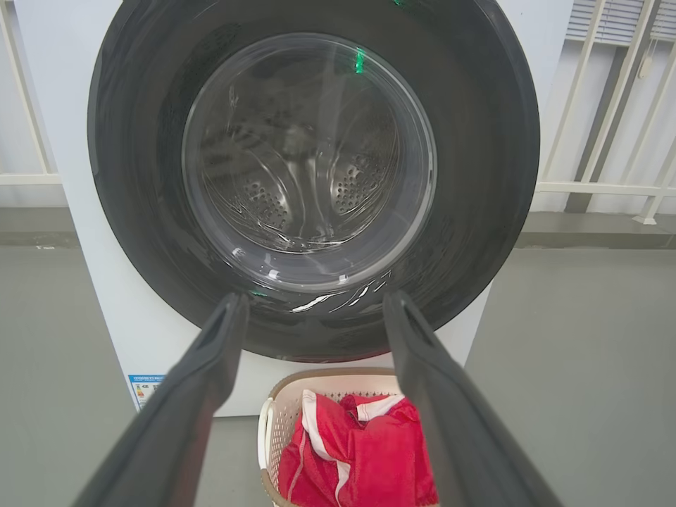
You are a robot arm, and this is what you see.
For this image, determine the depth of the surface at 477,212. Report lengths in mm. About 450 mm
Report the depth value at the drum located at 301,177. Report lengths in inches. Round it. About 20 in
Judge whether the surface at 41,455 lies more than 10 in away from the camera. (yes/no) Yes
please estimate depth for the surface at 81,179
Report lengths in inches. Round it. About 16 in
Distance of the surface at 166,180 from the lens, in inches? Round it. About 17 in
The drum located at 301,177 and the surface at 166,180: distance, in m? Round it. About 0.18 m
